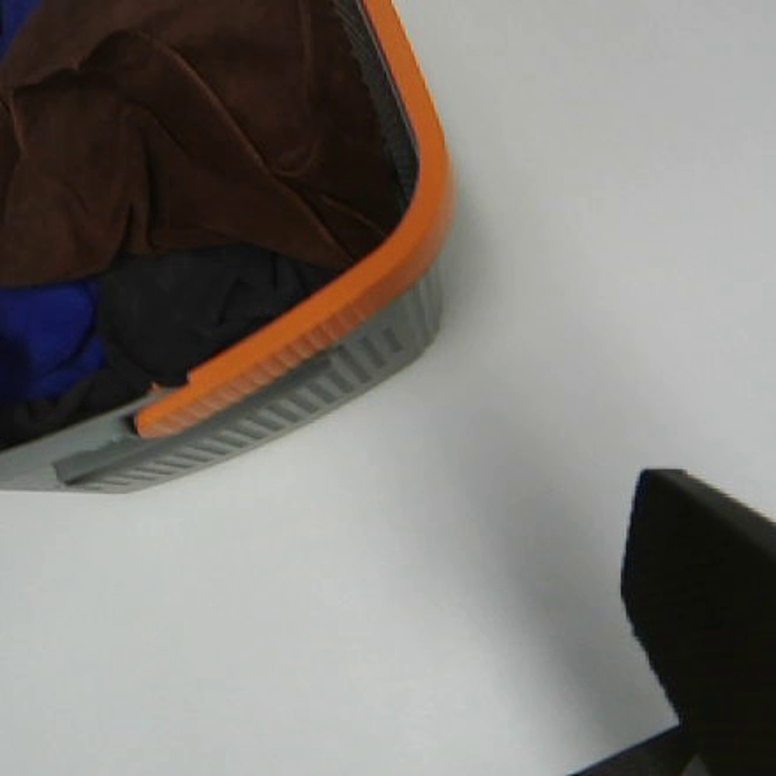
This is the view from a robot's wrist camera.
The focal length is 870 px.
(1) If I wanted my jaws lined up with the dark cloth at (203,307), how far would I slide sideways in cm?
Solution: left: 3.3 centimetres
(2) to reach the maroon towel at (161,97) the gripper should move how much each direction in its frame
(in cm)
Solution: left: 5.7 centimetres, up: 1.6 centimetres and forward: 37.4 centimetres
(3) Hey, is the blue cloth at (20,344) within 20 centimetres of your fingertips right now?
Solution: nope
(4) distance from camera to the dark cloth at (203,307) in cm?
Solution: about 43.3 centimetres
